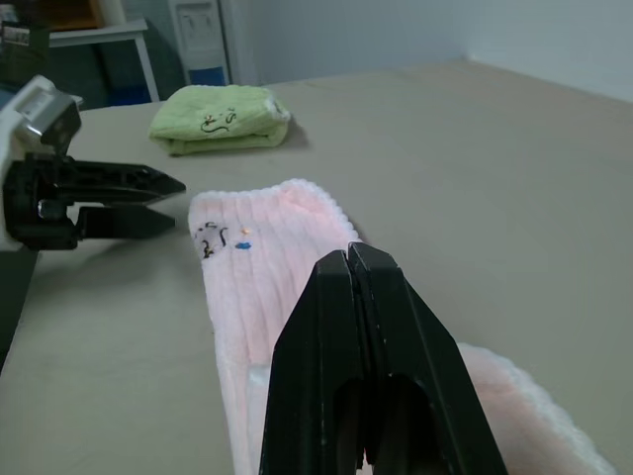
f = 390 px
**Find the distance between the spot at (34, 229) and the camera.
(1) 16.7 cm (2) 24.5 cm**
2

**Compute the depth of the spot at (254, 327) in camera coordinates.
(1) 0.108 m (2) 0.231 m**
2

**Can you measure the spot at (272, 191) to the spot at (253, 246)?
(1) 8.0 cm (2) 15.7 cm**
1

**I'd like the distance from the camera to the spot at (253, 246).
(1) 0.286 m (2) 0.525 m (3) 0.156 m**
1

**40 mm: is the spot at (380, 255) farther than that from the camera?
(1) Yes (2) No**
1

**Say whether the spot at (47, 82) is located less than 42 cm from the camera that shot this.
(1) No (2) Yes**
2

